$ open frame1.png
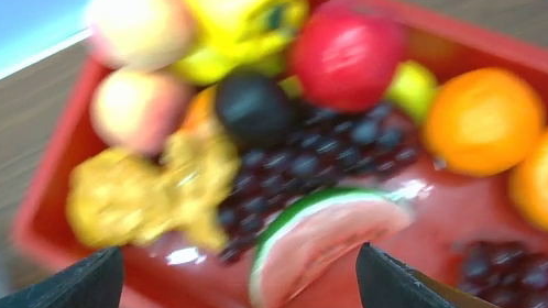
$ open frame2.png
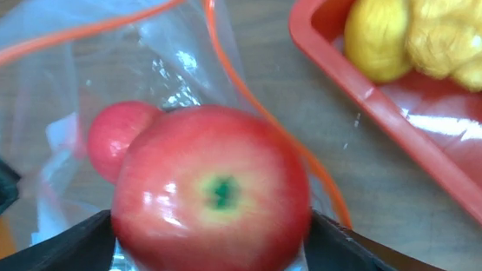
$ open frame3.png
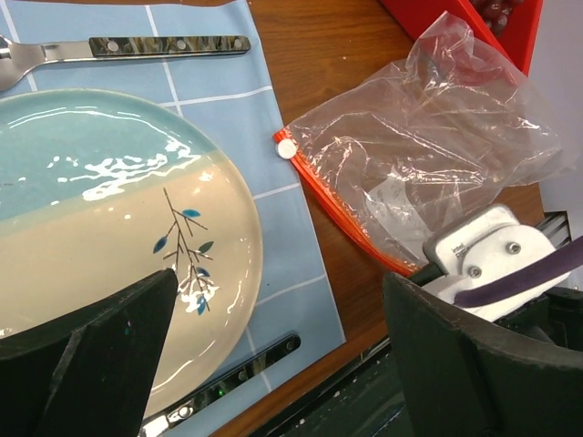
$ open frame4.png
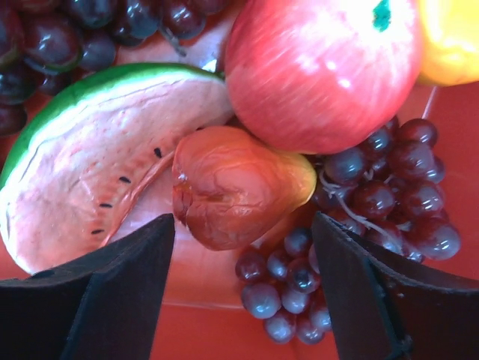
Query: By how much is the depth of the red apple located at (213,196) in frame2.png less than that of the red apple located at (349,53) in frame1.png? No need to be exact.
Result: 16 cm
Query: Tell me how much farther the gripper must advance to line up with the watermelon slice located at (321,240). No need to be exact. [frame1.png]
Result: 12 cm
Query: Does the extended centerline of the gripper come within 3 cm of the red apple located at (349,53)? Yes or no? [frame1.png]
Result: No
